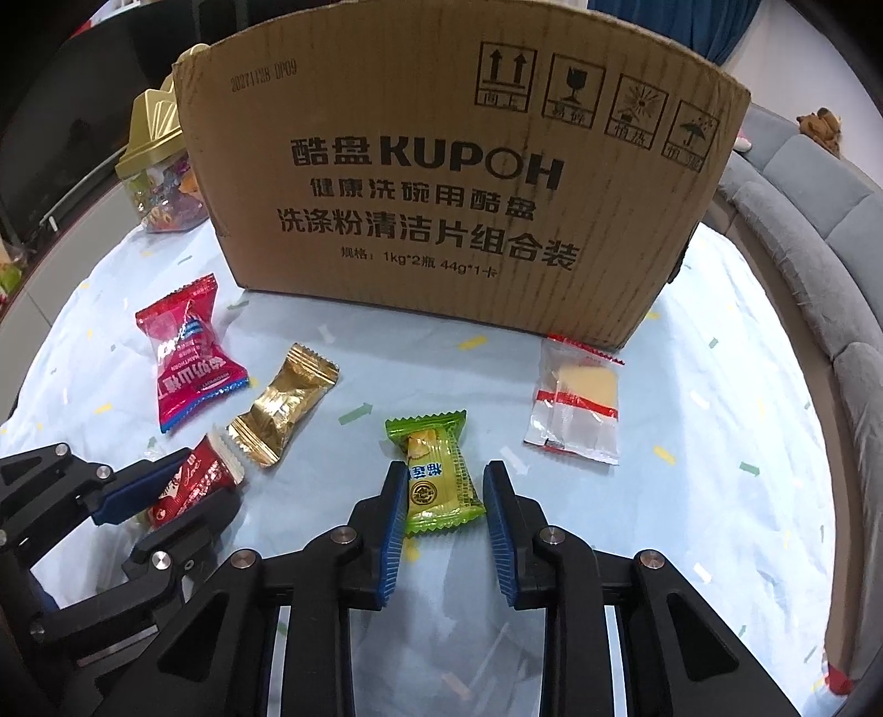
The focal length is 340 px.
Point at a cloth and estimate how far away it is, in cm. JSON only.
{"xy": [718, 481], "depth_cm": 12.8}
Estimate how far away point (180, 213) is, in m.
0.220
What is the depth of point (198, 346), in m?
0.133
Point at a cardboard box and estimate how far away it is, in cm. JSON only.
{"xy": [507, 162], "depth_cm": 9.8}
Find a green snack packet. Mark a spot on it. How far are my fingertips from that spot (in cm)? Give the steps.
Where the fingertips would meet: at (449, 473), depth: about 12.9 cm
Green snack packet: at (442, 499), depth: about 11.3 cm
Ahead = object depth - fingertip depth = 11.3 - 12.9 = -1.6 cm
Right of the fingertips: about -0.2 cm
Down from the fingertips: about 0.5 cm
Distance = sqrt(ahead^2 + right^2 + down^2) = sqrt((-1.6)^2 + (-0.2)^2 + 0.5^2) = 1.7 cm
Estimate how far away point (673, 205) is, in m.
0.092
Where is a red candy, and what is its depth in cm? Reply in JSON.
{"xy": [194, 372], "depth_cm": 13.1}
